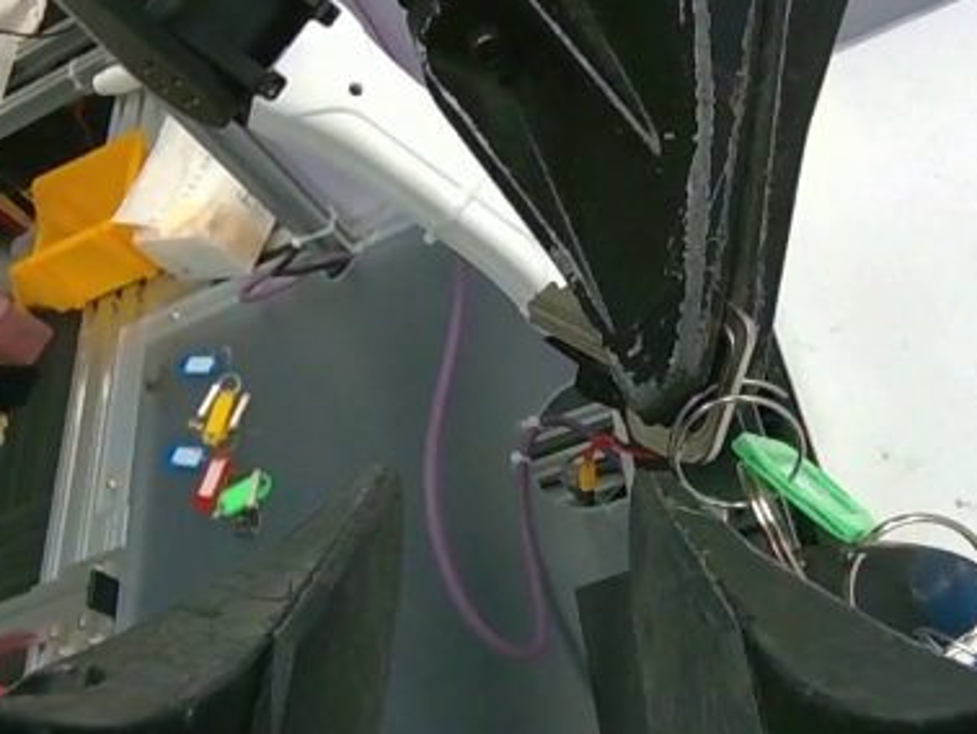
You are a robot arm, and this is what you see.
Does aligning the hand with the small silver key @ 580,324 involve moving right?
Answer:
yes
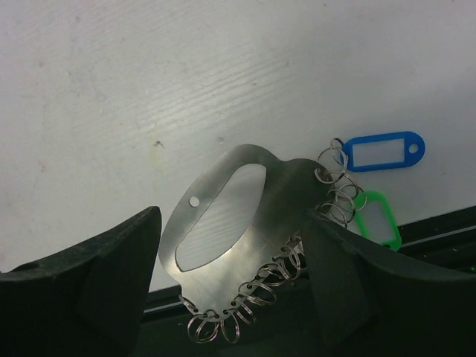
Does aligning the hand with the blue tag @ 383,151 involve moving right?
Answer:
yes
